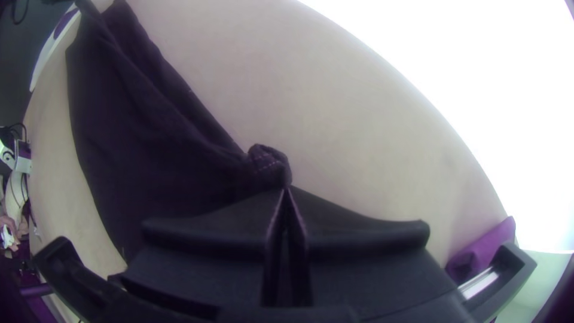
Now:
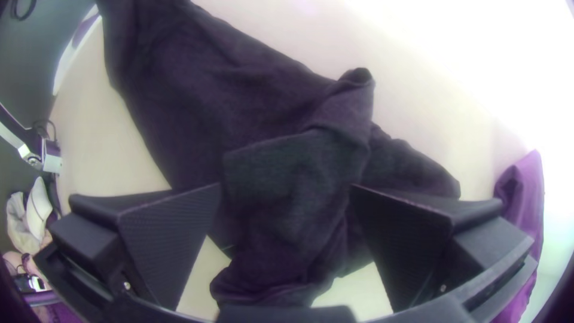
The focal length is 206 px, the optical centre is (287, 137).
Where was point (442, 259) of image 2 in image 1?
on the gripper
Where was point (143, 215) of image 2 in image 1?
on the gripper
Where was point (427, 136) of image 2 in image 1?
[363, 214]
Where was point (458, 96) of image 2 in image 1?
[422, 160]
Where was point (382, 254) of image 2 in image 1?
on the gripper
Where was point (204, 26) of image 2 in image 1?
[139, 54]
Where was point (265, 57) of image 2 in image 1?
[183, 103]
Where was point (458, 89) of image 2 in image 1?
[423, 152]
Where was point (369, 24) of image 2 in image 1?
[319, 60]
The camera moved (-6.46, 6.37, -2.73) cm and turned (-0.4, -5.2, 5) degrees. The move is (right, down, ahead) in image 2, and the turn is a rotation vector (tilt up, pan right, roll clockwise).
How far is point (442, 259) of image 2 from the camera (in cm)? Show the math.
Match in image 1: it moves with the camera, so can't triangulate
Depth by eye ≈ 3.8 cm
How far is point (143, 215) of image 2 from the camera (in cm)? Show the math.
Match in image 1: it moves with the camera, so can't triangulate
Depth by eye ≈ 4.6 cm
